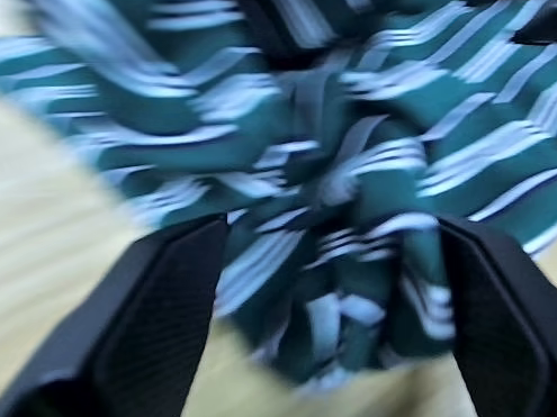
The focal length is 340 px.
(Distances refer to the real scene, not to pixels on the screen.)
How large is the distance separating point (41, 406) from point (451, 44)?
210 mm

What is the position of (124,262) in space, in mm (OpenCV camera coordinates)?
(-30, 10, 68)

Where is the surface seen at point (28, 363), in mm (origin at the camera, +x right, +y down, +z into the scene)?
(-37, 23, 53)

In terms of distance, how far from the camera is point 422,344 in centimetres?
8.2

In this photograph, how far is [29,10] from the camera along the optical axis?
0.094 m

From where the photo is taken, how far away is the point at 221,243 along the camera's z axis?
3.64 inches

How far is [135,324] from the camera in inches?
2.32

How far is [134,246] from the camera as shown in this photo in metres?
0.071

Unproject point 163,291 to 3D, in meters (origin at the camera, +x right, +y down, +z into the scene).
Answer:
(-0.022, 0.016, 0.067)

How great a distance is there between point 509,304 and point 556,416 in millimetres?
19

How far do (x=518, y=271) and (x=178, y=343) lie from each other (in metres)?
0.069

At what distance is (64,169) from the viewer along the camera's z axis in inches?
5.88

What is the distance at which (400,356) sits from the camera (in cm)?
8.7

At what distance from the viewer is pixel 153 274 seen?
0.211 feet

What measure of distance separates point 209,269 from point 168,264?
20 mm

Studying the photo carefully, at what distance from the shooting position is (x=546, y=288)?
0.198 ft
